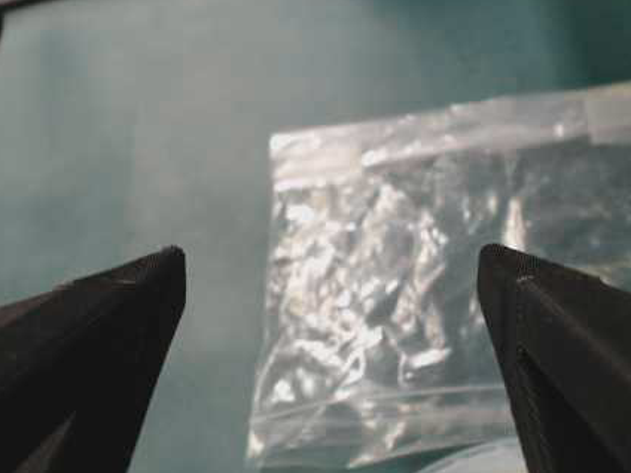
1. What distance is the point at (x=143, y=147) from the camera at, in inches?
about 22.7 in
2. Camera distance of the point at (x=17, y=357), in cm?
about 10.1 cm
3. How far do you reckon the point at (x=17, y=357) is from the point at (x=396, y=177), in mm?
about 416 mm
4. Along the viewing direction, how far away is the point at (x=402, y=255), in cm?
about 47.2 cm
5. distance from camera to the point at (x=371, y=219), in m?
about 0.492 m
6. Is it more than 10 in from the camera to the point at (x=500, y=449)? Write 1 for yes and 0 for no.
1
